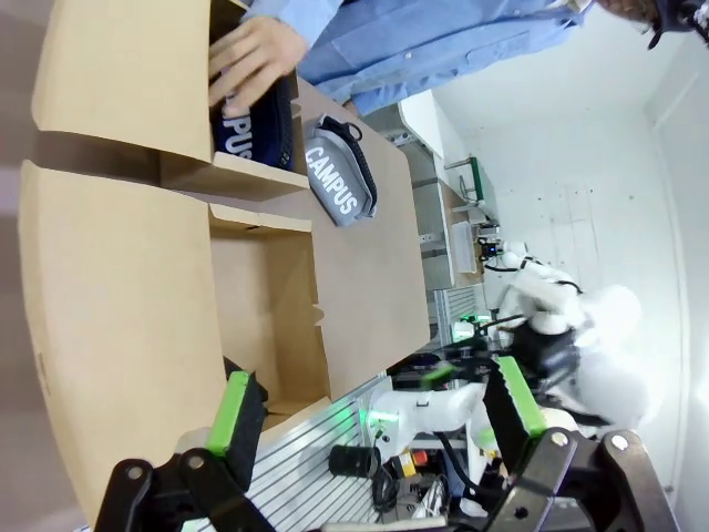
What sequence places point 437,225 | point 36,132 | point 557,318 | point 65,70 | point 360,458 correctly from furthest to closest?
point 437,225 → point 360,458 → point 557,318 → point 36,132 → point 65,70

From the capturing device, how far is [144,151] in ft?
1.27

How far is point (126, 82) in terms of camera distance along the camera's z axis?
26.6 cm

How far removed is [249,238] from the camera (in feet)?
1.74

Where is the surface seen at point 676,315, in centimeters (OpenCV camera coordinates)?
(318.7, 42.8, 305.6)

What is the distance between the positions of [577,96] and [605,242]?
1424 mm

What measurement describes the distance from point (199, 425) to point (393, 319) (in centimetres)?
70.9

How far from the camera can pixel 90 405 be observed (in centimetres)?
19.1

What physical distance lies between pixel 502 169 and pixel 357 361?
3612mm

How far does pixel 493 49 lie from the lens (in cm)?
70.1

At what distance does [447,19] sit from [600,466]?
77.4 cm

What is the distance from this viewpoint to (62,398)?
0.17 meters

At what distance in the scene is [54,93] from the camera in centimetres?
20.7

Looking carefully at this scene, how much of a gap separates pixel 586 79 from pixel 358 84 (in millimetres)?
3057

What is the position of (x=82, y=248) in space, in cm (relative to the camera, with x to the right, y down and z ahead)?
(-16.7, -1.4, 20.7)

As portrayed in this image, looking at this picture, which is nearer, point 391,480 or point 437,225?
point 391,480

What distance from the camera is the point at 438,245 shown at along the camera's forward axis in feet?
8.08

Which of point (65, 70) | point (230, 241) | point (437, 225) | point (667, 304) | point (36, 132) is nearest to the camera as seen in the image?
point (65, 70)

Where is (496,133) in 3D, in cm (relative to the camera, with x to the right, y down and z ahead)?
(147.0, -142.8, 380.9)

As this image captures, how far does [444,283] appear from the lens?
236.6 centimetres

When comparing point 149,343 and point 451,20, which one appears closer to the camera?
point 149,343

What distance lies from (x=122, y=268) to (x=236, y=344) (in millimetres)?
264

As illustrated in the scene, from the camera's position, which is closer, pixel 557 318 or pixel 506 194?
pixel 557 318
